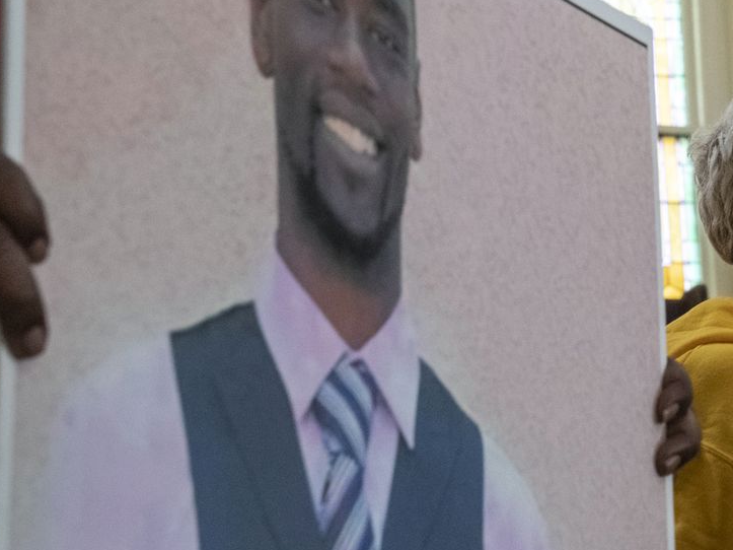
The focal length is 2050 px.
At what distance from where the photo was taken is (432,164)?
115 cm

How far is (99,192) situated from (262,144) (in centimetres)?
12

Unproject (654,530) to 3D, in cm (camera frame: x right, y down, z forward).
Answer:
(19, 17, 133)

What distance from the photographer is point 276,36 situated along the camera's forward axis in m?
1.04

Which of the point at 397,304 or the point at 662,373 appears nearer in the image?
the point at 397,304

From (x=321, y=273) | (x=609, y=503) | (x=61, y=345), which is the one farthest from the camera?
(x=609, y=503)

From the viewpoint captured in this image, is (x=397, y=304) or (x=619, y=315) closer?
(x=397, y=304)

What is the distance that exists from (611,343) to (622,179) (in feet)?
0.39

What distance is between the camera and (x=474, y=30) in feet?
3.98

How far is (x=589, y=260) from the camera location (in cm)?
130

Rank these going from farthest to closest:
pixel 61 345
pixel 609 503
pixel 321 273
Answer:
pixel 609 503, pixel 321 273, pixel 61 345

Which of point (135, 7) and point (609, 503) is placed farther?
point (609, 503)

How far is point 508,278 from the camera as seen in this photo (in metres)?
1.21

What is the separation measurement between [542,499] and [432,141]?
0.74 feet

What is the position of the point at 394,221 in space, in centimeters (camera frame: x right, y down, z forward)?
(2, -3, 111)

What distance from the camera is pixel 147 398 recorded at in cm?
94

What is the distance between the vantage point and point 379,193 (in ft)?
3.61

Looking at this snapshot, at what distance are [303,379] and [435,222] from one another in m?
0.15

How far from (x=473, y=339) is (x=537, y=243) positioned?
10 cm

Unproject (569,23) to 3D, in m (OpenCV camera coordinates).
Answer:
(0.13, -0.16, 1.32)

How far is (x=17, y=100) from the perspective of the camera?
2.92ft

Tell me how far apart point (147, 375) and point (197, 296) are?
0.18 ft

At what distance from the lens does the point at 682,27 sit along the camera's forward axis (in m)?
8.73
